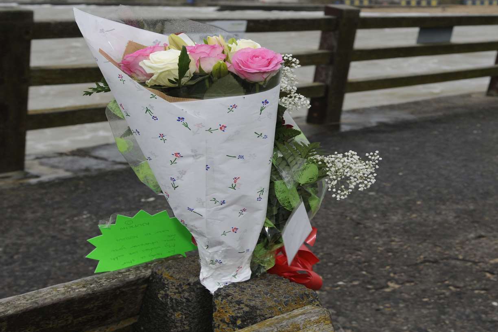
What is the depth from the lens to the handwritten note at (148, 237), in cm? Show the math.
Opposite edges: (86, 255), (189, 231)
True size across the line of sight ≈ 29.7 cm
Size in pixels = sqrt((189 - 86)^2 + (255 - 231)^2) = 106 px
Focal length ≈ 670 px
Distance = focal length * true size / size in pixels = 670 * 29.7 / 106 = 187.7 cm
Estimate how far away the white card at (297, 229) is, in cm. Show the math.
Opposite edges: (303, 202), (288, 264)
True size across the line of sight ≈ 17.3 cm
Size in pixels = sqrt((303 - 288)^2 + (264 - 202)^2) = 64 px
Distance = focal length * true size / size in pixels = 670 * 17.3 / 64 = 181.1 cm
